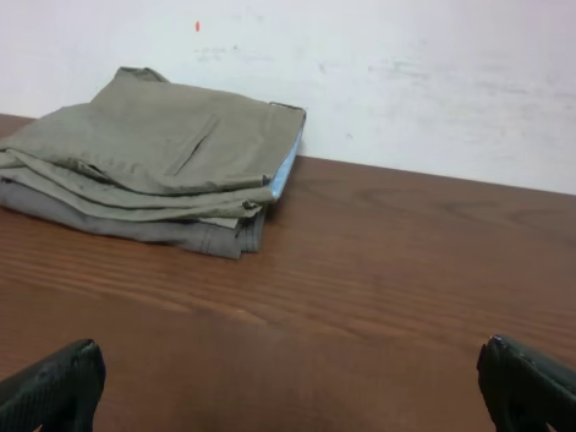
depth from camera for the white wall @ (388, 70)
52.8 centimeters.
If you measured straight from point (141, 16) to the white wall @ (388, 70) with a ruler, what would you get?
33.7 centimeters.
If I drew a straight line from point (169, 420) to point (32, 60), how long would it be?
57.1 centimeters.
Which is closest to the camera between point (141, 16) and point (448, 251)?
Point (448, 251).
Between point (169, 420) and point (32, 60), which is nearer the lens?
Point (169, 420).
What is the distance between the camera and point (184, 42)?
53.9 centimeters.
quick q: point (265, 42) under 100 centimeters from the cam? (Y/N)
Y.
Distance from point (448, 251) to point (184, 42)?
43.2 centimeters.
